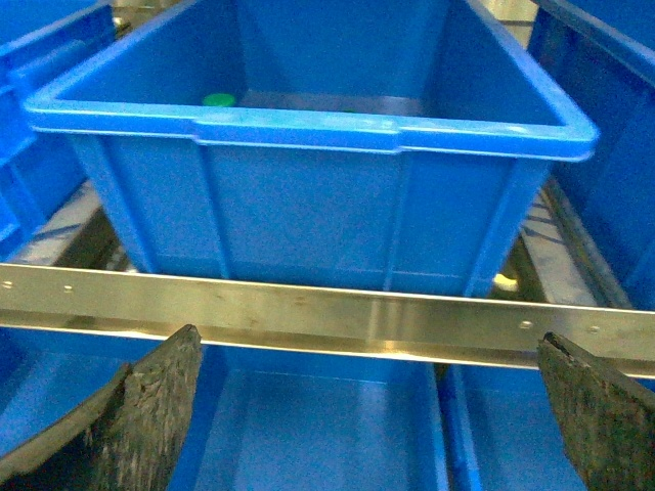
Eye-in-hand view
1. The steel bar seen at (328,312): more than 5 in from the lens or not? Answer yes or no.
yes
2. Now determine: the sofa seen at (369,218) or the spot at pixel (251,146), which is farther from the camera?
This image doesn't seem to have a sofa in it.
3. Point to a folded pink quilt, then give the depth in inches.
I'd need a view that shows the folded pink quilt, and this one doesn't.
